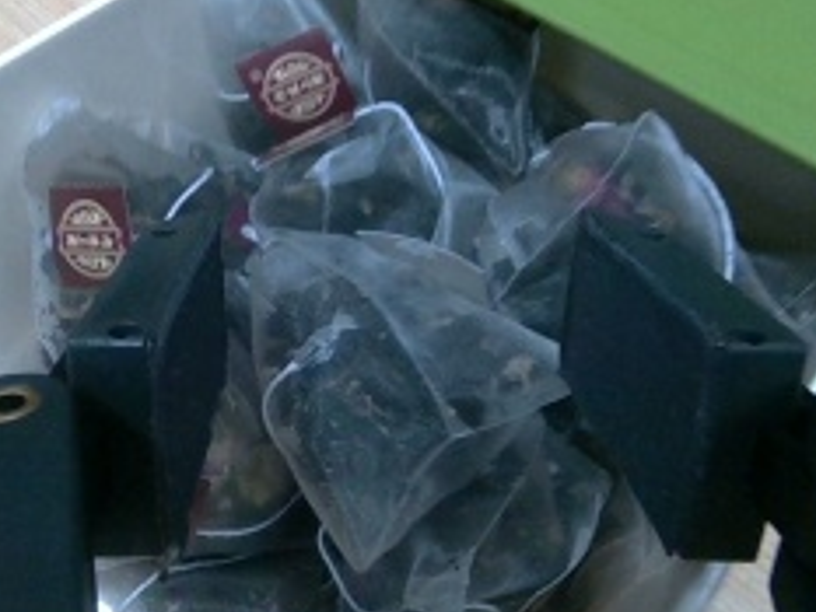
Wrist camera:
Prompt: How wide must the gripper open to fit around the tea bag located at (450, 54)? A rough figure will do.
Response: 23 mm

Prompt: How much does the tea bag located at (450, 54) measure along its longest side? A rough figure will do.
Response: 36 mm

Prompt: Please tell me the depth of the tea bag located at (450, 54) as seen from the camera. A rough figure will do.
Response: 133 mm

